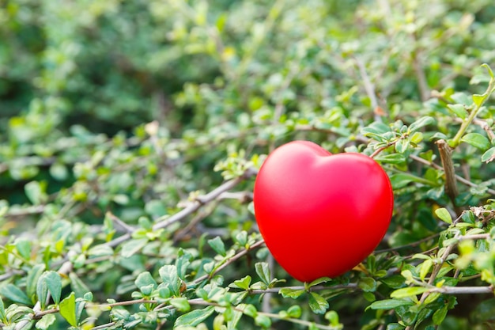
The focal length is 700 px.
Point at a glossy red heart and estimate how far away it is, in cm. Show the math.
Pixel: (320, 209)
Edges: (255, 185), (385, 231)
Span in the image = sqrt((385 - 255)^2 + (231 - 185)^2) = 138 px
Physical span ≈ 6.8 cm
Depth = focal length * physical span / span in the image = 700 * 6.8 / 138 = 34.5 cm
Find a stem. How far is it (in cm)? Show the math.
Pixel: (448, 172)
Edges: (442, 139), (458, 214)
Span in the image = sqrt((458 - 442)^2 + (214 - 139)^2) = 77 px
Physical span ≈ 4.0 cm
Depth = focal length * physical span / span in the image = 700 * 4.0 / 77 = 36.4 cm
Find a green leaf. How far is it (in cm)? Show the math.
Pixel: (390, 304)
Edges: (369, 305), (413, 302)
Span in the image = sqrt((413 - 369)^2 + (305 - 302)^2) = 44 px
Physical span ≈ 2.1 cm
Depth = focal length * physical span / span in the image = 700 * 2.1 / 44 = 33.4 cm
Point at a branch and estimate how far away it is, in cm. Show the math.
Pixel: (189, 208)
Edges: (102, 244), (255, 172)
Span in the image = sqrt((255 - 102)^2 + (244 - 172)^2) = 169 px
Physical span ≈ 10.6 cm
Depth = focal length * physical span / span in the image = 700 * 10.6 / 169 = 43.9 cm
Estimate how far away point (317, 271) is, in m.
0.36
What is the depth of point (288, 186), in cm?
34.8
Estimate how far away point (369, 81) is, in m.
0.49
